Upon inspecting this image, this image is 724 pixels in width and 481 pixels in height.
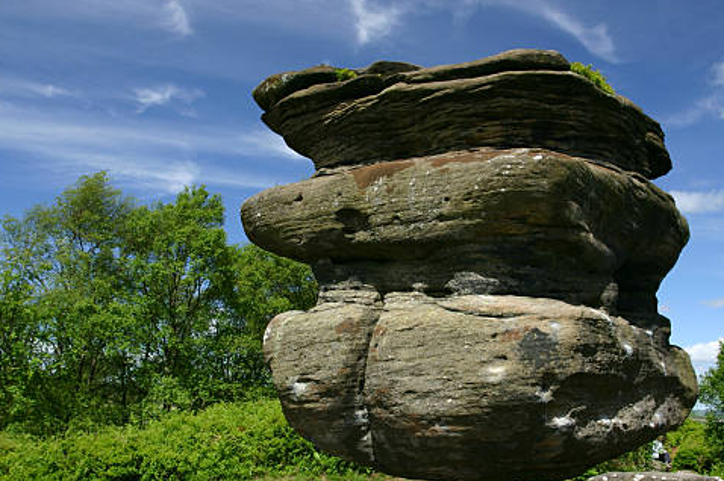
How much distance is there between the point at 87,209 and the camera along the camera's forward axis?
38.2 m

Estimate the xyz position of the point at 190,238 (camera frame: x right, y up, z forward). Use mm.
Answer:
(-8833, 105, 32155)

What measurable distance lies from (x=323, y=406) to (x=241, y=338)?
22.2 meters

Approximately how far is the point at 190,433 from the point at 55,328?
40.6 feet

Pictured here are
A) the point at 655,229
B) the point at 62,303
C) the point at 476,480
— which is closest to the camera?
the point at 476,480

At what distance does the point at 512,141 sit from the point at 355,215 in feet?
11.1

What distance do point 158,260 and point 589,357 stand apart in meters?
26.1

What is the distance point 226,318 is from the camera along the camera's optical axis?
34783 millimetres

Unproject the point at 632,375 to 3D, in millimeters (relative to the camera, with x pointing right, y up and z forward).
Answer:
(5033, -2520, 11093)

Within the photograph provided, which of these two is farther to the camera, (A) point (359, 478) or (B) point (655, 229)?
(A) point (359, 478)

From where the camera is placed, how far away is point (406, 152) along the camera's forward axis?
12.8 meters

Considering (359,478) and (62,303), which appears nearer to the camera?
(359,478)

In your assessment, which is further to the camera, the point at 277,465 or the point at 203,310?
the point at 203,310

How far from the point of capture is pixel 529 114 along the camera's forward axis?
38.6 feet

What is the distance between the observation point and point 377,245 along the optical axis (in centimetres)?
1185

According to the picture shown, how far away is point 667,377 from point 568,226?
4.45m

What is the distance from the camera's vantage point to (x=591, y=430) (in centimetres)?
1041

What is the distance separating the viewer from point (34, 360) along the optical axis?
25802mm

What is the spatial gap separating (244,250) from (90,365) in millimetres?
10693

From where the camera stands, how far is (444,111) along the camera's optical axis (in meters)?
12.1

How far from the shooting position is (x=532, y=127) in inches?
467

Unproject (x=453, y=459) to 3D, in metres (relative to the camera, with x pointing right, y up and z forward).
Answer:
(1.58, -3.77, 10.39)

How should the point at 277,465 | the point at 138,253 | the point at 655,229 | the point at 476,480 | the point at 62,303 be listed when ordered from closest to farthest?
the point at 476,480
the point at 655,229
the point at 277,465
the point at 62,303
the point at 138,253
